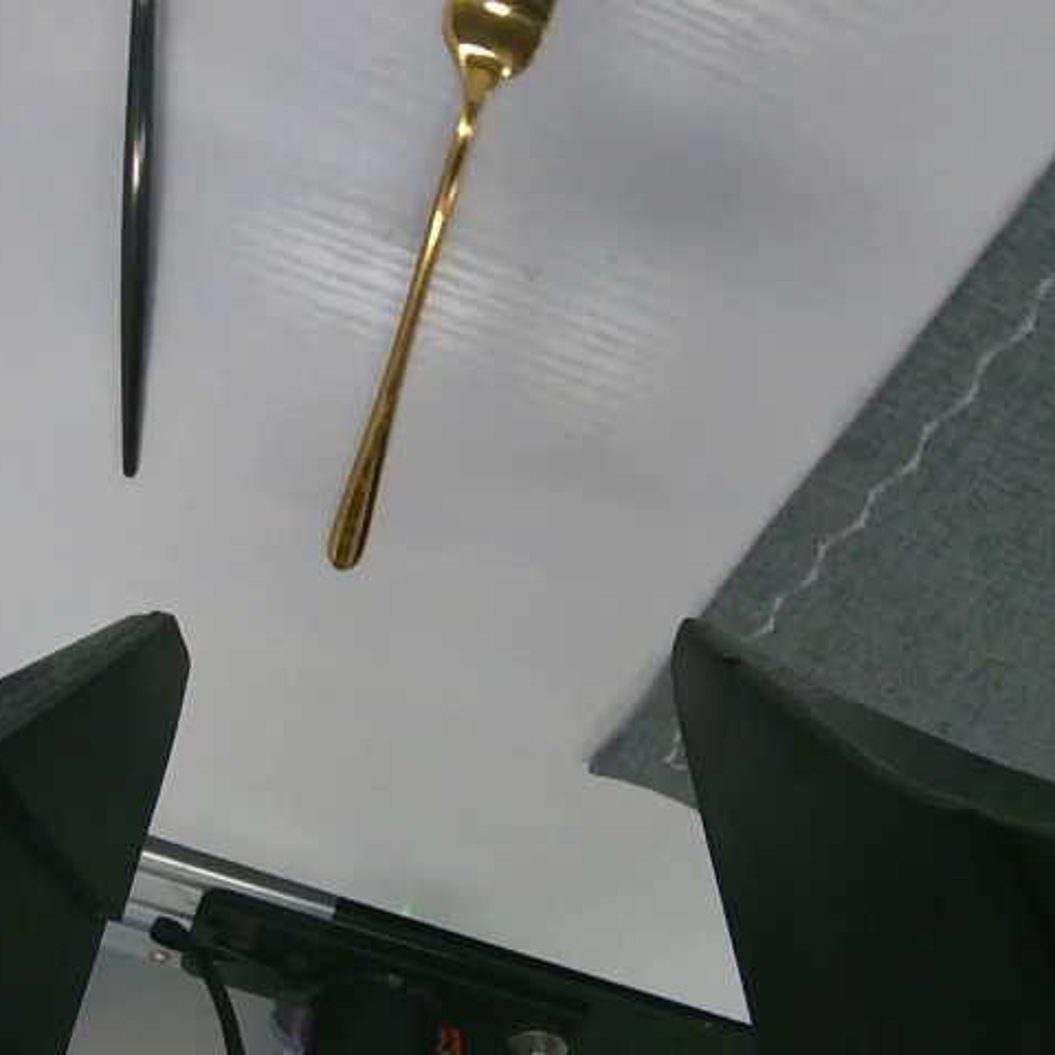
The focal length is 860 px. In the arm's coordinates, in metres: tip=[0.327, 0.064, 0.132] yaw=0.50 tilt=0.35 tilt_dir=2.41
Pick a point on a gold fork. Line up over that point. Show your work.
Gold fork: pixel (493, 34)
Going straight down, the gripper lands at: (491, 378)
Offset right in the image ≈ -0.001 m
Offset up in the image ≈ 0.087 m
Image right, in the arm's axes = (cos(yaw), sin(yaw)) = (cos(0.50), sin(0.50)) = (0.878, 0.479)
Image up, in the arm's axes = (-sin(yaw), cos(yaw)) = (-0.479, 0.878)
Move = offset right × image right + offset up × image up = -0.001 × (0.878, 0.479) + 0.087 × (-0.479, 0.878) = (-0.043, 0.076) m
Target = tip + move = (0.327, 0.064) + (-0.043, 0.076) = (0.284, 0.140) m
Distance to move = √((-0.043)² + 0.076²) = 0.087 m
Lined up before moving (within 0.02 m)? 0.087 ≥ 0.02, so no
